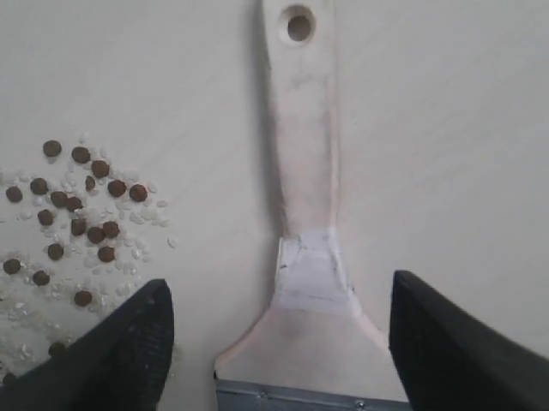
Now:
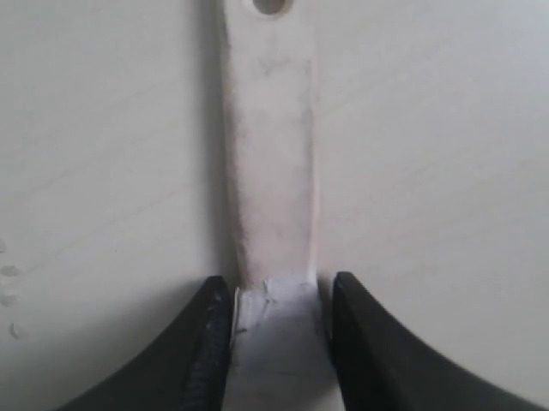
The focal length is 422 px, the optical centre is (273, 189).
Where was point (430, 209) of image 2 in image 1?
[444, 122]
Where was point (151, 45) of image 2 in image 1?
[220, 41]
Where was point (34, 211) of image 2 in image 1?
[169, 164]
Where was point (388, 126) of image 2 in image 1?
[398, 62]
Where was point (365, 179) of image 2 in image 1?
[387, 107]
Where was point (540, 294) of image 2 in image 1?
out of view
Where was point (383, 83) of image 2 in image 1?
[389, 29]
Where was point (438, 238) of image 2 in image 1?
[455, 144]
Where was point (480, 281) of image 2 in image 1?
[498, 175]
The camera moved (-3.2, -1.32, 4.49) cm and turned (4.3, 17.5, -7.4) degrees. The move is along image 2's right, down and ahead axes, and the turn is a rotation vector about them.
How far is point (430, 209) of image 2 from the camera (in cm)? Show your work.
Match in image 1: (444, 122)
Lens distortion: small
Without the rotation = (444, 122) rotated by (-4.3, -17.5, 7.4) degrees = (311, 171)
Shift in x = 311 - 430 = -119 px
Pixels from centre = 311 - 273 = 38 px
Depth = (focal length * move right - pixels from centre * move ahead) / shift = (422 * (-3.2) - 38 * 4.49) / (-119) = (-1350.4 - 170.62) / (-119) = -1521.02 / (-119) = 12.8 cm
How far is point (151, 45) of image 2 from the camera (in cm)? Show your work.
Match in image 1: (220, 41)
Lens distortion: small
Without the rotation = (220, 41) rotated by (-4.3, -17.5, 7.4) degrees = (102, 51)
Shift in x = 102 - 151 = -49 px
Pixels from centre = 102 - 273 = -171 px
Depth = (focal length * move right - pixels from centre * move ahead) / shift = (422 * (-3.2) - (-171) * 4.49) / (-49) = (-1350.4 - (-767.79)) / (-49) = -582.61 / (-49) = 11.9 cm
